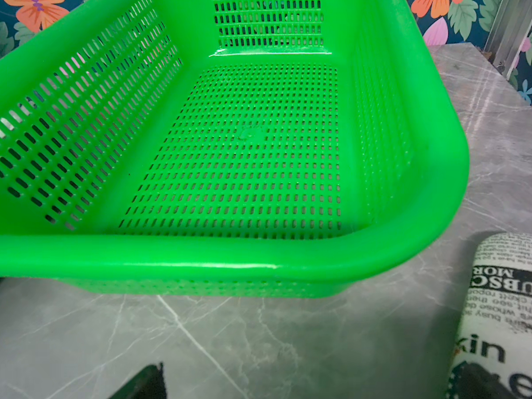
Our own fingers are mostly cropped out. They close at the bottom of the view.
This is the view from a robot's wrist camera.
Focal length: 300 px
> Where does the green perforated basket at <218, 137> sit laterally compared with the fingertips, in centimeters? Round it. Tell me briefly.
9 cm left, more or less.
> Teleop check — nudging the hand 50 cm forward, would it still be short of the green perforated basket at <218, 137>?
No
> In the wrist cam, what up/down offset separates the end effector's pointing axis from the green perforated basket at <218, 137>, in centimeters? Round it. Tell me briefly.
The green perforated basket at <218, 137> is 2 cm up.
